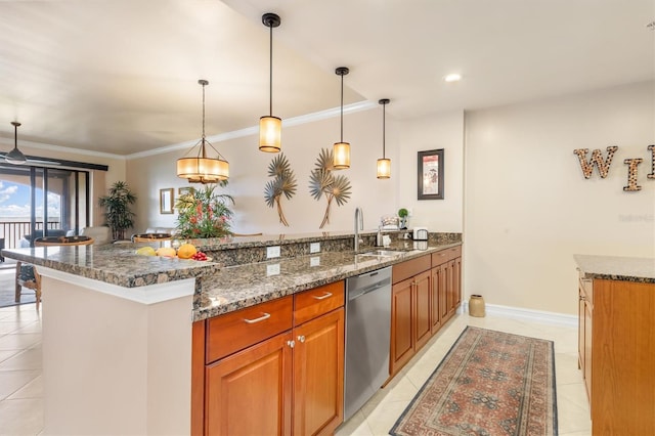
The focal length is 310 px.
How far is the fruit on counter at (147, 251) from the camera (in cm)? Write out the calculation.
Edges: (136, 251), (156, 252)
Actual size ≈ 9.1 cm
Size in pixels = √((156 − 136)² + (252 − 251)²) = 20 px
Depth = focal length × actual size / size in pixels = 310 × 9.1 / 20 = 141.1 cm
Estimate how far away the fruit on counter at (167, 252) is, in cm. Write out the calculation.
Edges: (155, 252), (176, 252)
Actual size ≈ 9.4 cm
Size in pixels = 176 − 155 = 21 px
Depth = focal length × actual size / size in pixels = 310 × 9.4 / 21 = 138.8 cm
